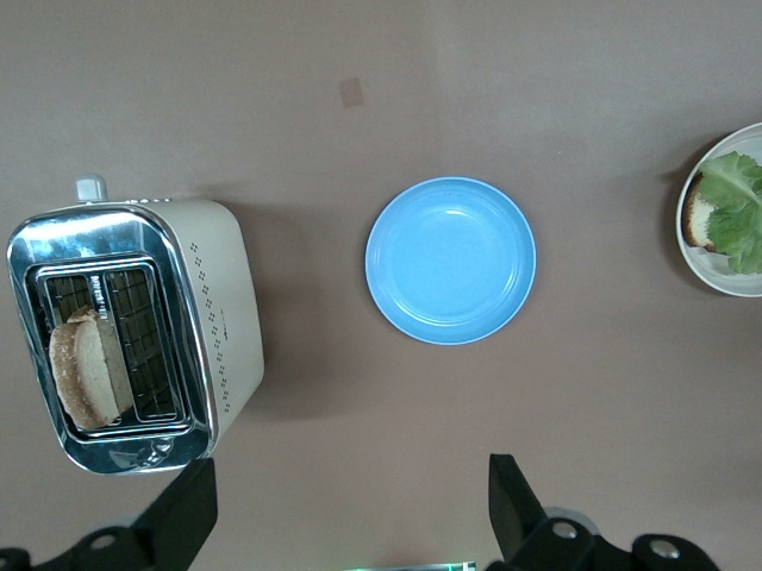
Judging by the image, how wide do you think the bread slice at pixel (91,377) is? Measure in mm. No need to be exact. Write numbers in words.
fifty-six millimetres
Judging by the image, how wide do you think the blue plate at pixel (450,256) is? Measure in mm. No need to be exact. Write numbers in words.
one hundred ninety-eight millimetres
Calculate the distance from the lettuce leaf at pixel (731,177) to the blue plate at pixel (450,256). Measure in mm. No need to be exact. Write numbers in words.
three hundred twenty-seven millimetres
In the real world, how long is the bread slice at pixel (91,377)? Measure in mm. No need to be exact. Write numbers in words.
ninety-eight millimetres
Which object, the toaster at pixel (160,264) or the lettuce leaf at pixel (731,177), has more distance to the camera?
the lettuce leaf
Guess how far the bread slice at pixel (91,377) is from the lens. Measure in mm. No need to be exact. Write numbers in words.
three hundred seventy-six millimetres
